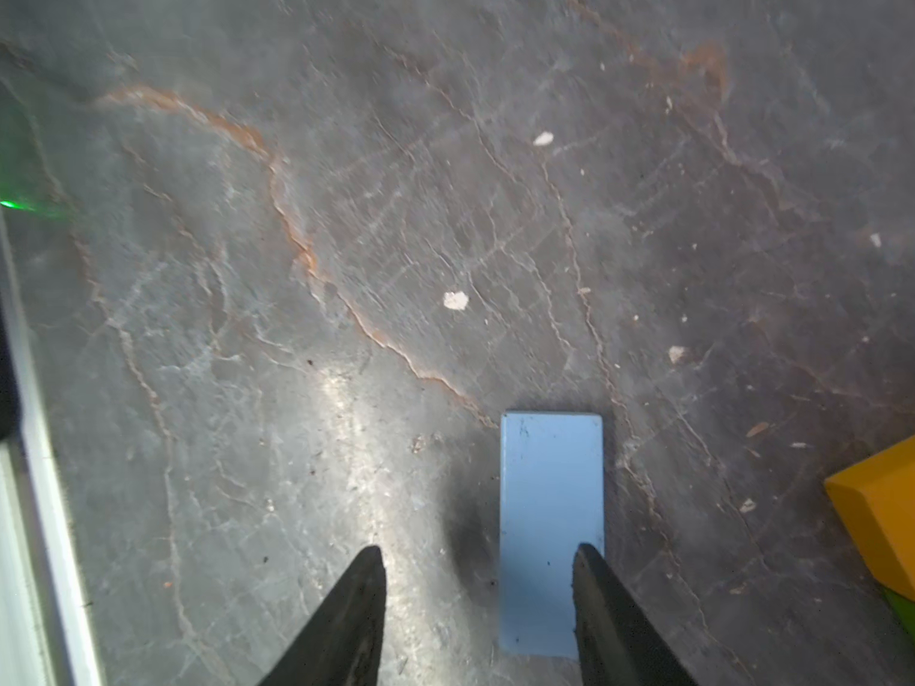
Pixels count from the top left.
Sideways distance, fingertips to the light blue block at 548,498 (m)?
0.018 meters right
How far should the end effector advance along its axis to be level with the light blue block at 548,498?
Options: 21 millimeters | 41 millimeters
21 millimeters
